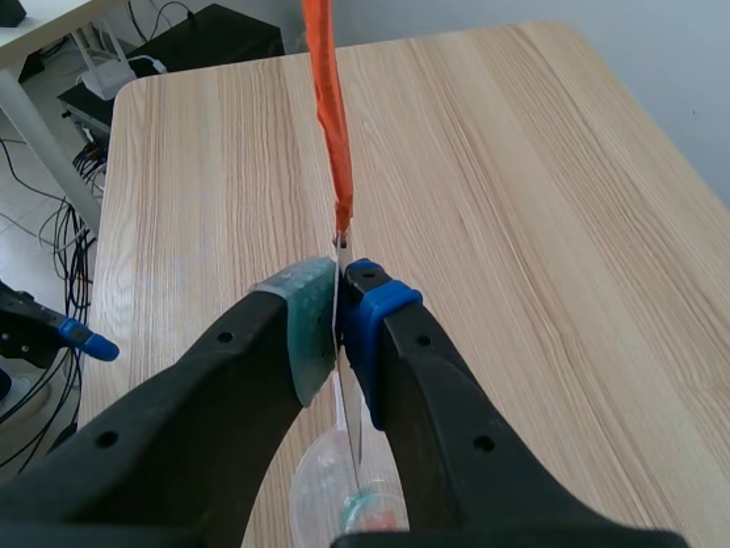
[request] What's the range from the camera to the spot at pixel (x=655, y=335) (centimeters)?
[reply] 41.3 centimeters
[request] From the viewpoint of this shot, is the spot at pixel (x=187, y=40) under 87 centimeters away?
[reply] no
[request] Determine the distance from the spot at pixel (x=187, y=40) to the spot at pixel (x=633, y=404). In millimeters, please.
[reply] 1183 millimeters
